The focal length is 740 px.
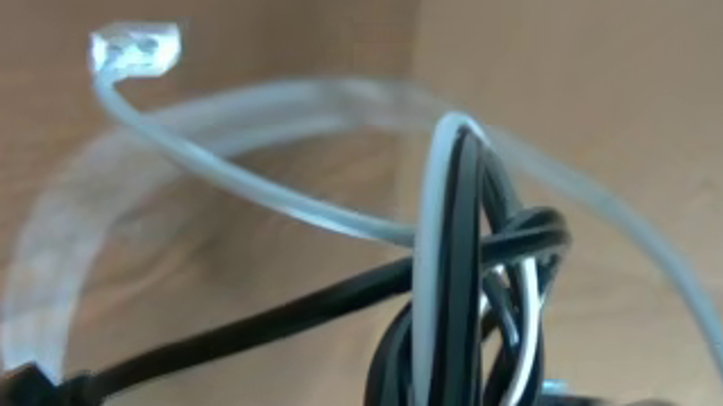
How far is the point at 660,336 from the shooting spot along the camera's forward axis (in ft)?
2.776

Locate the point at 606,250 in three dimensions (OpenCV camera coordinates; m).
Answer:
(0.292, 0.056, 0.850)

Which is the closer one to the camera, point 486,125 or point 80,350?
point 80,350

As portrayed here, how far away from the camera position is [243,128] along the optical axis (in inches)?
20.39

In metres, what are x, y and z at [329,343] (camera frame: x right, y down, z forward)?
(-0.032, 0.150, 0.787)

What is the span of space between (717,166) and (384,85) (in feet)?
1.254

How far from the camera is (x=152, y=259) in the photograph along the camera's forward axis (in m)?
0.440

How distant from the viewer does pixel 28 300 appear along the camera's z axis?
34.9cm

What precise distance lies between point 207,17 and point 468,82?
46.9cm

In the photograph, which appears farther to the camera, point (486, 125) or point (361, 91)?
point (486, 125)

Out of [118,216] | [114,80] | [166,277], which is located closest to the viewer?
[114,80]

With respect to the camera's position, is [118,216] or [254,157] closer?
[118,216]

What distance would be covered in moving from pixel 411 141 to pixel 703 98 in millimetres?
338

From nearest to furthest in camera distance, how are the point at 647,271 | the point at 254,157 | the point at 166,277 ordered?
the point at 166,277, the point at 254,157, the point at 647,271

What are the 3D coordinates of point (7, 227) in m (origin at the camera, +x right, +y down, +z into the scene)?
(-0.150, 0.011, 0.330)

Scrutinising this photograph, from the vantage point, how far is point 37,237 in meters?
0.347

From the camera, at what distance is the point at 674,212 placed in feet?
2.677

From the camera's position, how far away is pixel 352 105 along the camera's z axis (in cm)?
72.5

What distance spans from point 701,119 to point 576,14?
0.181 meters

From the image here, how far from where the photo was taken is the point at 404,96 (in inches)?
35.09

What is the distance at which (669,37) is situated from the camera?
2.578ft

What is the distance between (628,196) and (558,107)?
5.15 inches

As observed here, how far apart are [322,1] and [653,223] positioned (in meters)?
0.466
